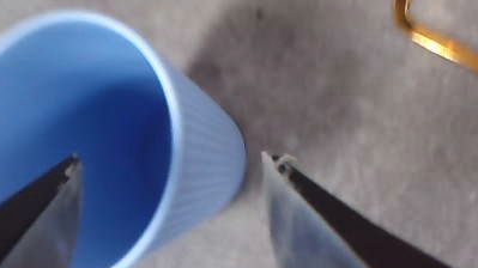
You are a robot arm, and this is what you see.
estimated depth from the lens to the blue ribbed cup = 20 cm
